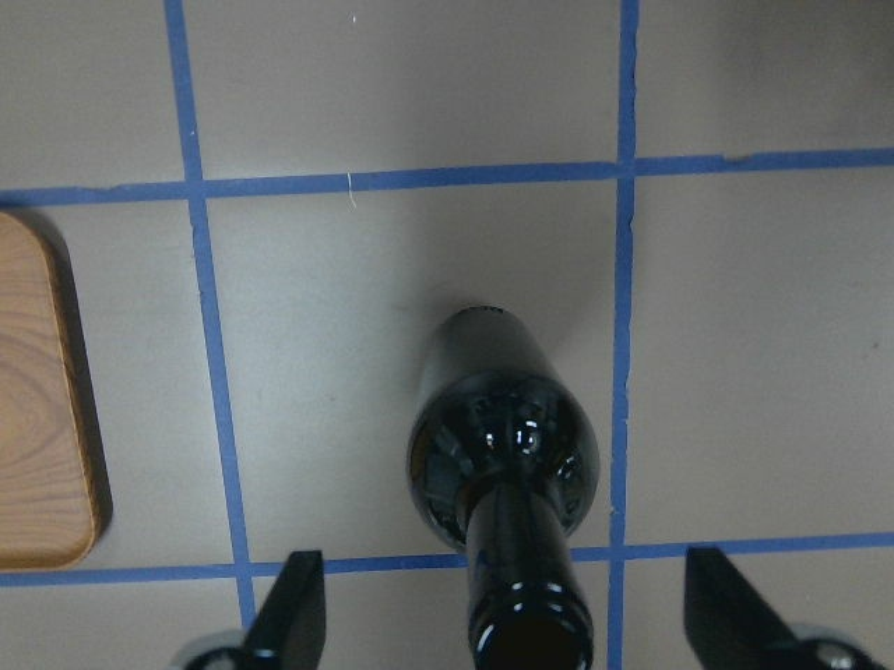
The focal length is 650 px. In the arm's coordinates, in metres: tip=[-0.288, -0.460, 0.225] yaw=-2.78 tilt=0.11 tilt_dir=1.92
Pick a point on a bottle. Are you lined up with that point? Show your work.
Bottle: pixel (504, 461)
Spot straight below the gripper: (500, 568)
Offset right in the image ~ 0.006 m
Offset up in the image ~ 0.006 m
Image right, in the arm's axes = (cos(yaw), sin(yaw)) = (cos(-2.78), sin(-2.78)) = (-0.935, -0.354)
Image up, in the arm's axes = (-sin(yaw), cos(yaw)) = (0.354, -0.935)
Move = offset right * image right + offset up * image up = 0.006 * (-0.935, -0.354) + 0.006 * (0.354, -0.935) = (-0.003, -0.008) m
New position = tip + move = (-0.288, -0.460) + (-0.003, -0.008) = (-0.291, -0.468) m
Length of the move = sqrt((-0.003)**2 + (-0.008)**2) = 0.009 m
Lined up (within 0.02 m)? 0.009 < 0.02, so yes
